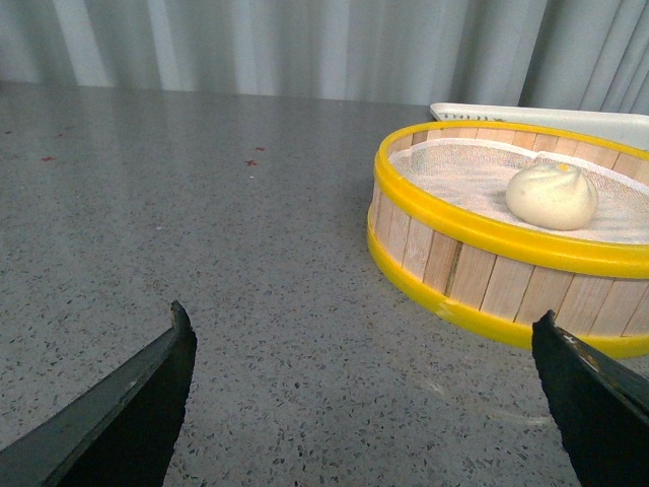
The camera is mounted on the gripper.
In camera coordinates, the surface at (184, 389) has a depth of 9 centimeters.
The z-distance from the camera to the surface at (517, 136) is 36 centimeters.
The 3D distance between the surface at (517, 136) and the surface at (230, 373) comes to 32 centimeters.
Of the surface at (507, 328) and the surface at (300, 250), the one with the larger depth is the surface at (300, 250).
